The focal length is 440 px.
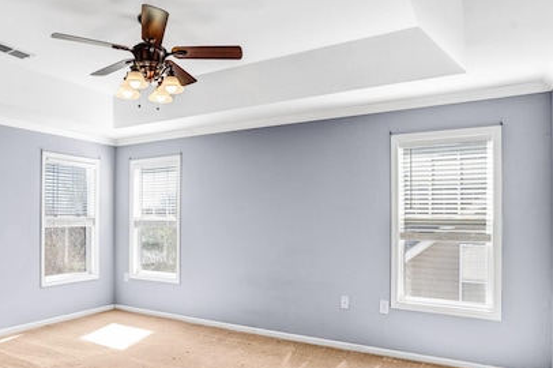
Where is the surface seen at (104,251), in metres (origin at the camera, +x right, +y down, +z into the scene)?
(-2.35, 0.92, 5.76)

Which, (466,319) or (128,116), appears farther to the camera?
(128,116)

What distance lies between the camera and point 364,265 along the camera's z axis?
175 inches

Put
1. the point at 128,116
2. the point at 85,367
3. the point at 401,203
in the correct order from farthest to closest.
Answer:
the point at 128,116
the point at 401,203
the point at 85,367

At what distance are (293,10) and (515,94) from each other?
2.08 metres

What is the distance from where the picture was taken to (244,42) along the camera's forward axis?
3.70 metres

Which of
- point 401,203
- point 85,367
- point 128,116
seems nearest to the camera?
point 85,367

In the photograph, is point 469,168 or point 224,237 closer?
point 469,168

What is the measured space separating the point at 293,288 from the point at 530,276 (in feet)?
6.83

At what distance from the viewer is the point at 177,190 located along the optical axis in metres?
5.53

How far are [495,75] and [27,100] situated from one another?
414 centimetres

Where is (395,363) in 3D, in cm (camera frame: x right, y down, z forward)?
(106, 162, 407)

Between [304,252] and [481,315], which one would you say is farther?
[304,252]

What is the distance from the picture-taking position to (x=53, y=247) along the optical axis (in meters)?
5.13

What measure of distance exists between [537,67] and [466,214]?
1243 mm

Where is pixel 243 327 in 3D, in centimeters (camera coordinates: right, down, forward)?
(-39, 165, 498)

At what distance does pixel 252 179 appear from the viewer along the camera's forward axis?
505 cm

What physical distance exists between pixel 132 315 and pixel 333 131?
11.2 feet

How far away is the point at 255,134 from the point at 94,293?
3.00 metres

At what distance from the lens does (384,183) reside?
4.41 m

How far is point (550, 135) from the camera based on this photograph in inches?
154

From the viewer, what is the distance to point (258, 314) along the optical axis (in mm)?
4917

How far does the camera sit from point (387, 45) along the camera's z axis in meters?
3.72
